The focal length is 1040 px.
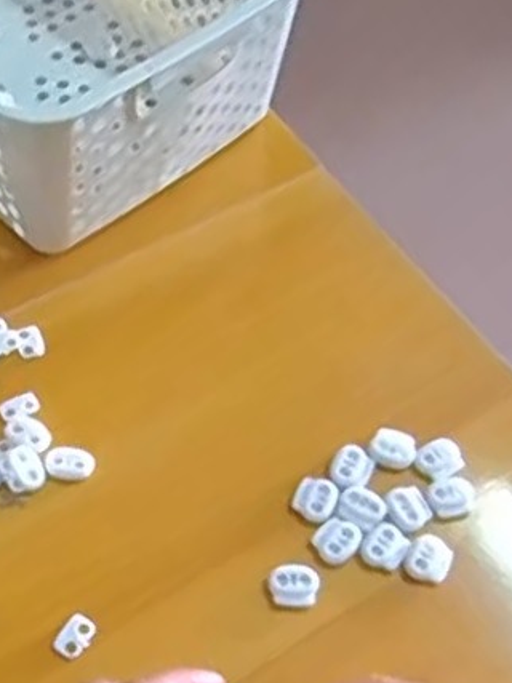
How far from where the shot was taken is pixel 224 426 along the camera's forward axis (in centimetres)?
52.8

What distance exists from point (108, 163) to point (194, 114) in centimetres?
6.2

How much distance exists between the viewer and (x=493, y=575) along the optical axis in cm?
56.2

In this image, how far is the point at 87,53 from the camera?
643 millimetres

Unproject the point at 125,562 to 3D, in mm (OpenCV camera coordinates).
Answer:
(-60, 102, 469)

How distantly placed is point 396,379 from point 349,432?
39 millimetres

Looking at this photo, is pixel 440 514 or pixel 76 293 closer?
pixel 440 514

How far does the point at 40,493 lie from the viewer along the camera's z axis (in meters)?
0.473

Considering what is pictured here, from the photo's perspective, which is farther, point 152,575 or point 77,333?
point 77,333

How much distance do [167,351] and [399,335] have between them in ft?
0.409

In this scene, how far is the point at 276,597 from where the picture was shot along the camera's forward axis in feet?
1.489

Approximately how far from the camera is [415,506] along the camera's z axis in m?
0.483

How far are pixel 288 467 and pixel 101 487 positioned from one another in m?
0.096

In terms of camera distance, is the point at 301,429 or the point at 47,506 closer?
the point at 47,506

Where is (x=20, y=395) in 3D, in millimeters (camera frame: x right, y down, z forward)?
(-115, 27, 499)

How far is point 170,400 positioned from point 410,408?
0.423ft

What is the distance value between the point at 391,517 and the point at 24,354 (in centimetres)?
19.7

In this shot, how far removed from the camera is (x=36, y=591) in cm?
45.1

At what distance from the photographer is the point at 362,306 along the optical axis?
22.11 inches

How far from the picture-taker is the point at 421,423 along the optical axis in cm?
55.2

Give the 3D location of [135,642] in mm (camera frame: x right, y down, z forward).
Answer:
(-54, 135, 455)
